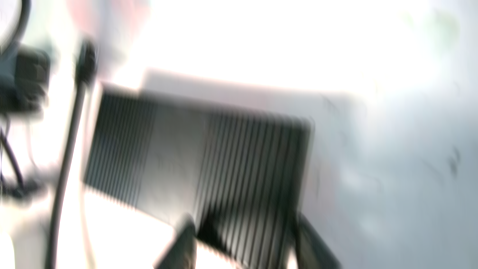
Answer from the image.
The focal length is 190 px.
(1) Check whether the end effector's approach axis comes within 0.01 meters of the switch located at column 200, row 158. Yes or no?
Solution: no
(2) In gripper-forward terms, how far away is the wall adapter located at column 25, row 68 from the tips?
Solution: About 0.140 meters, forward only.
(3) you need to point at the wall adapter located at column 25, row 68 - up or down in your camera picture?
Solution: It's up.
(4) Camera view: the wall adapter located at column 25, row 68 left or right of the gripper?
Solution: I'd say left.
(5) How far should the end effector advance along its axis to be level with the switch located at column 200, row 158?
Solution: Roughly 0.019 meters ahead of the tips.
